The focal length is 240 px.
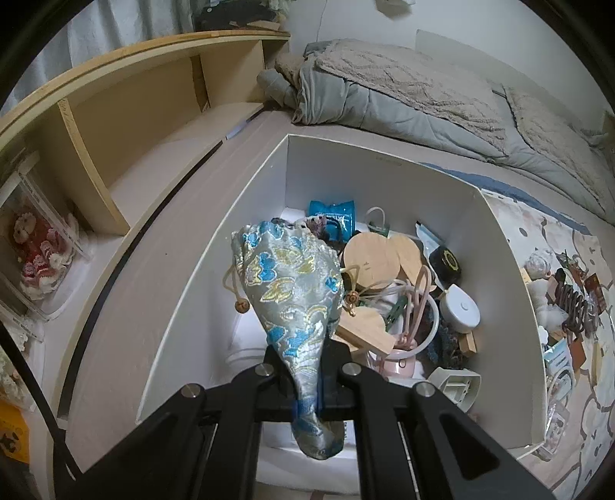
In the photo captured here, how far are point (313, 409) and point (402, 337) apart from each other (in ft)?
0.519

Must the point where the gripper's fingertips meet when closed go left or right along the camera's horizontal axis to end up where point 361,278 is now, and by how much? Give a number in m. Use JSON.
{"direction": "right", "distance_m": 0.058}

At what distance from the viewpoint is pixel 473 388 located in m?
0.164

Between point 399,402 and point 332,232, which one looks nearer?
point 399,402

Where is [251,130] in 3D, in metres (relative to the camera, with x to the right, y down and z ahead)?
(-0.148, -0.369, 0.568)

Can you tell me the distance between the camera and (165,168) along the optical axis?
414 mm

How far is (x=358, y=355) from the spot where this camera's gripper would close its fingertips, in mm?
82

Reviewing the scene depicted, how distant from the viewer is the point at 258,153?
47.5cm

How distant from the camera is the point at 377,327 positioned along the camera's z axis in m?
0.183

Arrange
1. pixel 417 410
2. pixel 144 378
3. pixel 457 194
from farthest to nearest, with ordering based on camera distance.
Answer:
pixel 457 194
pixel 144 378
pixel 417 410

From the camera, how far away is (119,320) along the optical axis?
24.0 cm

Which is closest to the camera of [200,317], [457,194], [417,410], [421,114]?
[417,410]

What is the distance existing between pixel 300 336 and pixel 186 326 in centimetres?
7.3

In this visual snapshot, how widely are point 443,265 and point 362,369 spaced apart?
0.734 ft

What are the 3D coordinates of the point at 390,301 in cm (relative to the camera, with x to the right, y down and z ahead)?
(9.1, 4.0, 23.7)

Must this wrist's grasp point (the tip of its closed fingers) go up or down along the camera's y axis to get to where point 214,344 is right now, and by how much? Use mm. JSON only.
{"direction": "down", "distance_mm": 28}

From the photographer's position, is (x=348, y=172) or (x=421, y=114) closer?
(x=348, y=172)

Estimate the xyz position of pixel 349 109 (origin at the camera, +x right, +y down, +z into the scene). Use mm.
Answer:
(122, -428, 546)

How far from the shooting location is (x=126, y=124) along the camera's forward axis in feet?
1.307

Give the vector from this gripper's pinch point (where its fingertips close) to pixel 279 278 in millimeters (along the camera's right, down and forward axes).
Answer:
(-10, -29, -35)

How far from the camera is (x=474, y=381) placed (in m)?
0.168

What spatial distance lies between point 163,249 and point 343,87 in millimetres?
595

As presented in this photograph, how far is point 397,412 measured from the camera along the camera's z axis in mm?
62

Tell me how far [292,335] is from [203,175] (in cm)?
44.9

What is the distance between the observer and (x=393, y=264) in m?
0.246

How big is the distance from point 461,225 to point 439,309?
0.142 metres

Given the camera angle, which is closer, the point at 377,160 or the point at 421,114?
the point at 377,160
